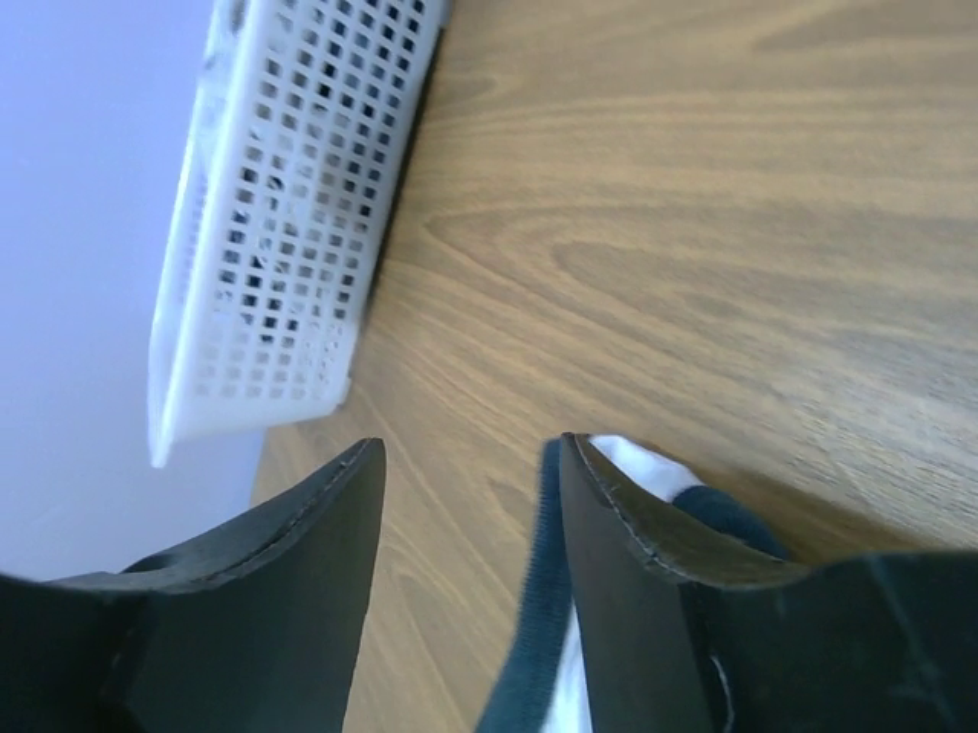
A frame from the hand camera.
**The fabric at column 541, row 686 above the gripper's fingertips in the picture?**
No

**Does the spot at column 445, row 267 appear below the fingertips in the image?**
No

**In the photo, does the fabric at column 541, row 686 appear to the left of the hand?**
No

